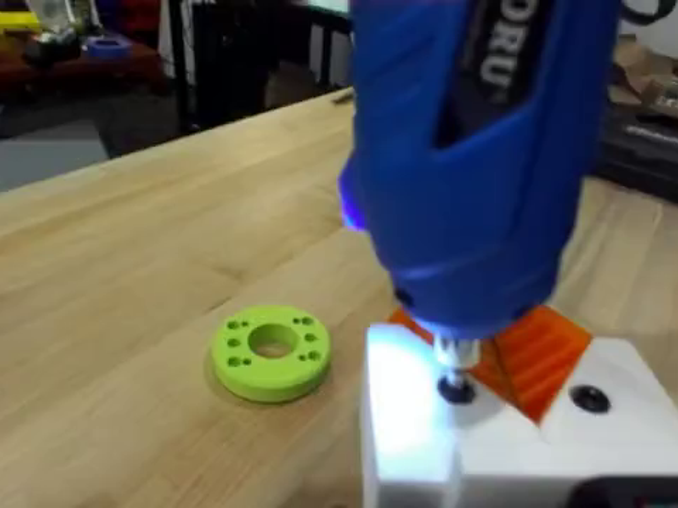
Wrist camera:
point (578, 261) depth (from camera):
51.9 centimetres
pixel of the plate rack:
not in this picture
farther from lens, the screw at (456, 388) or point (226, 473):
point (226, 473)
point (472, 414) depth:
9.4 centimetres
